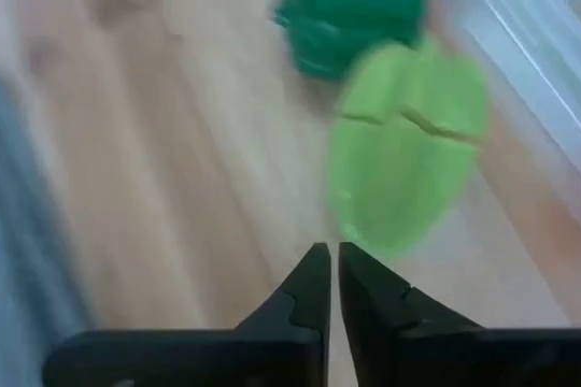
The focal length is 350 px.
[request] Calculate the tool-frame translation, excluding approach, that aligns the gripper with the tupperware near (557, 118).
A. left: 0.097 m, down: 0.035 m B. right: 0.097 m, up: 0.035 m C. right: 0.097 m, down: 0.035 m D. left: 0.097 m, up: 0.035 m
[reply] B
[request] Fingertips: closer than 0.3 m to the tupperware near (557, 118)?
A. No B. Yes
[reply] B
